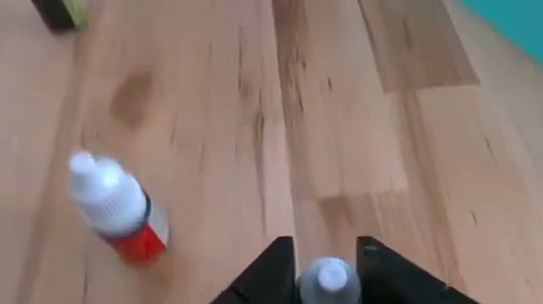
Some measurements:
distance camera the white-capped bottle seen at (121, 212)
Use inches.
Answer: About 4.5 inches
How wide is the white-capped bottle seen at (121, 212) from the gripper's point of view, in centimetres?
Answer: About 1.8 centimetres
